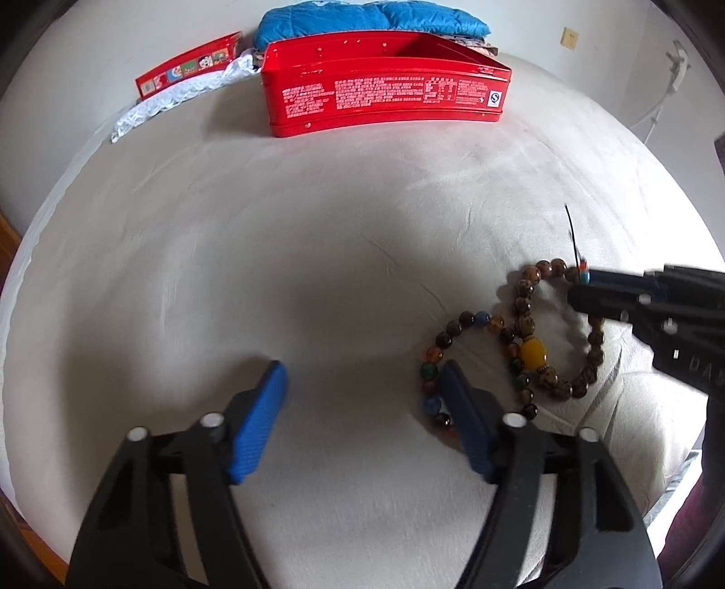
Tell me the distance between the camera and the spot at 476,474.
The camera is 96 mm from the spot at 476,474.

Estimate, in the real 3D scene, the distance from the spot at 476,474 to the spot at 347,185.
About 181 mm apart.

Estimate depth: the spot at 220,485.
Depth: 47 mm.

